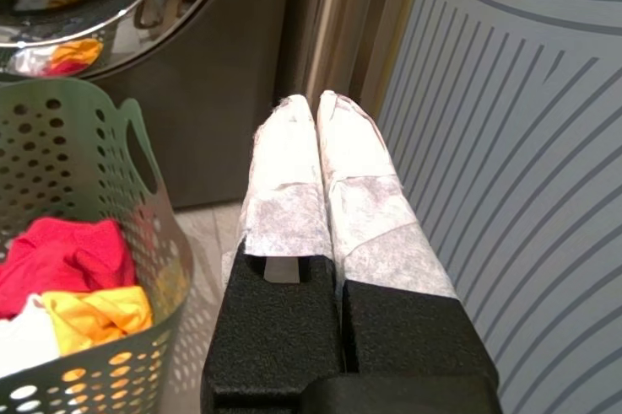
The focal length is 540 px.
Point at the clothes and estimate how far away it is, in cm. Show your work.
Pixel: (51, 300)
Opposite edges: (53, 325), (145, 295)
Size in the image = √((145 − 53)² + (325 − 295)²) = 97 px
Physical size ≈ 11.5 cm
Distance = focal length × physical size / size in the image = 540 × 11.5 / 97 = 64.0 cm
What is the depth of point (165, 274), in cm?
60.3
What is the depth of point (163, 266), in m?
0.605
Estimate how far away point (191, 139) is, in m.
0.841
